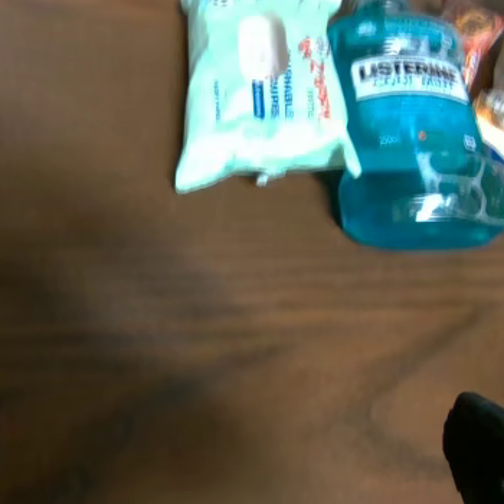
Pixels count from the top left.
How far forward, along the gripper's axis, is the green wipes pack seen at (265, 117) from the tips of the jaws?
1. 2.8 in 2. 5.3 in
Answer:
2
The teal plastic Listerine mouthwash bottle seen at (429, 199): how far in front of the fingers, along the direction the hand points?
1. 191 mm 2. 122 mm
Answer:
2
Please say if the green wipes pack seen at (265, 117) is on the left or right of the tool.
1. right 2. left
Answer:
1
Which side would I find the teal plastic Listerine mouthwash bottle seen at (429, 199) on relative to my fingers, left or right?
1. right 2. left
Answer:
1
